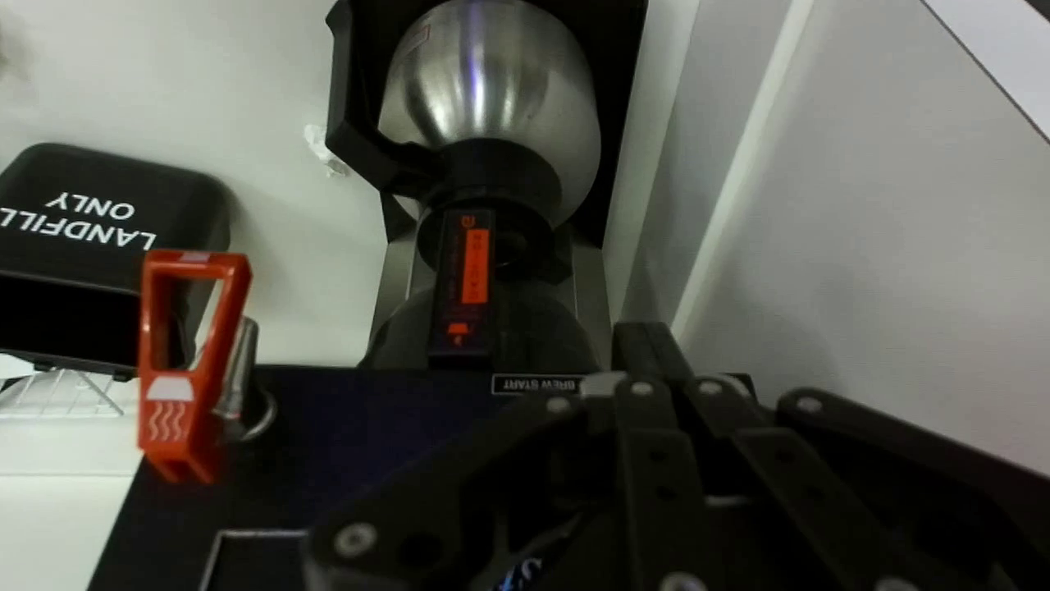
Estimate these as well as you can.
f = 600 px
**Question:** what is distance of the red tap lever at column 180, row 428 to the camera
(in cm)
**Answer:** 15.9 cm

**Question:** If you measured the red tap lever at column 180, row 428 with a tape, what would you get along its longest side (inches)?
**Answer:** 2.5 in

